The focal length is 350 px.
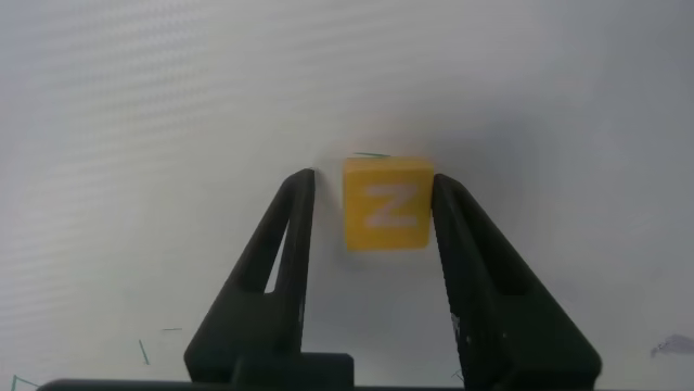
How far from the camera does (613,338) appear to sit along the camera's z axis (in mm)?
161

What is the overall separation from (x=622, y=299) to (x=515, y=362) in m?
0.119

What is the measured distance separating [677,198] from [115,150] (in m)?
0.210

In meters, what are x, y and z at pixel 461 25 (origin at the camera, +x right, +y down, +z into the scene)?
(0.037, -0.055, 0.110)

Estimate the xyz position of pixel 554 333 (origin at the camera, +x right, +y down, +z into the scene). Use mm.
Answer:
(47, 30, 78)

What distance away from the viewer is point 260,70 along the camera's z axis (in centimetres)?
11.3

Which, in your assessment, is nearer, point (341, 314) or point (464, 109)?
point (464, 109)

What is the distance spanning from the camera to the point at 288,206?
12.2cm

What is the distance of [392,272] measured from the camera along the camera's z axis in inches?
5.61

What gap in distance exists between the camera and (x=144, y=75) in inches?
4.40

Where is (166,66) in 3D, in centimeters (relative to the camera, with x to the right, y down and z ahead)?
(-5.7, -4.2, 11.1)

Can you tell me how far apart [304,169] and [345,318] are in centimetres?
6.9

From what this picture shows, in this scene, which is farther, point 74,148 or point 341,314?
point 341,314

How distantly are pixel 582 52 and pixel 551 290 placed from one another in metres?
0.094

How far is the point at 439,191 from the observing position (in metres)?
0.127

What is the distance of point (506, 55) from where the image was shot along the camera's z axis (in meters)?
0.114

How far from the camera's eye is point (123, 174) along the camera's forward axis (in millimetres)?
123

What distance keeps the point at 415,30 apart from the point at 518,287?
0.268 ft

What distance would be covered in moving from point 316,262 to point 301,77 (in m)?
0.069

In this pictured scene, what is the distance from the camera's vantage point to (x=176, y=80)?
113 millimetres
